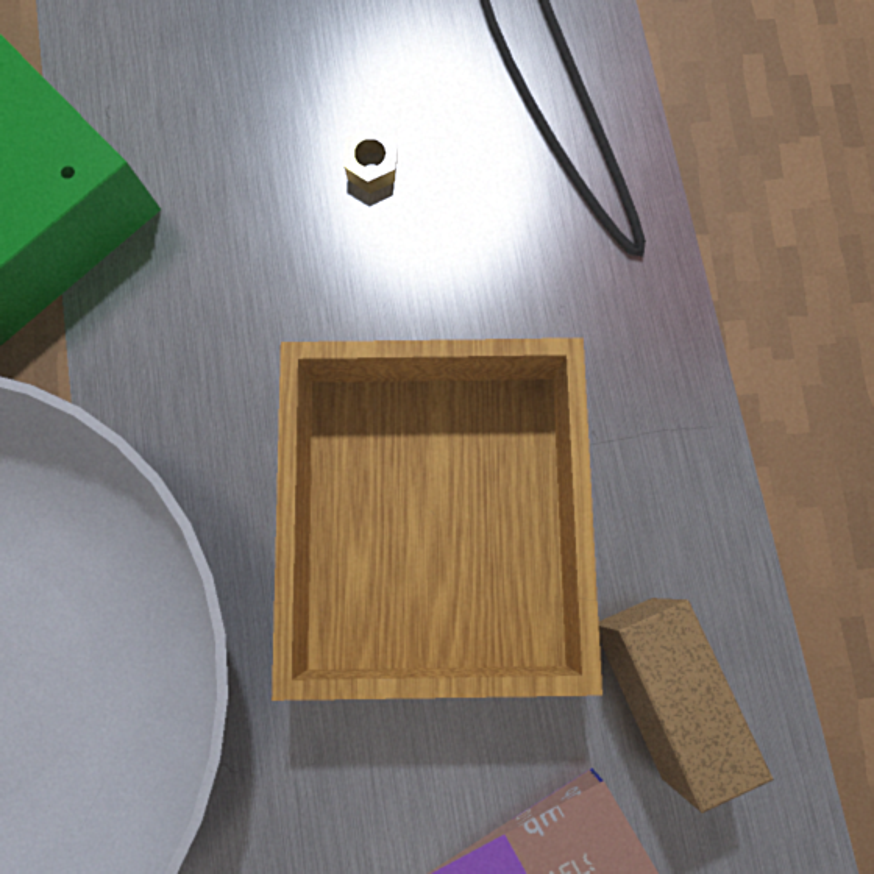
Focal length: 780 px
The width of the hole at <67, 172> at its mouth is 5 millimeters.
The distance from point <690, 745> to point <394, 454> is 130 millimeters.
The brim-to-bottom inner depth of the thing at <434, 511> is 30 millimeters.
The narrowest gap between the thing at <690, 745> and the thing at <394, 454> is 5 millimeters.
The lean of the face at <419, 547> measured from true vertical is 90 degrees.
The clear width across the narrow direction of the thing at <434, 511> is 86 millimeters.
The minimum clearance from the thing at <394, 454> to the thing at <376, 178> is 70 millimeters.
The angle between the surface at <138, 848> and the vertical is 44 degrees.
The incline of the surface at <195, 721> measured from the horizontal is 51 degrees.
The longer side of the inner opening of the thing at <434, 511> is 98 millimeters.
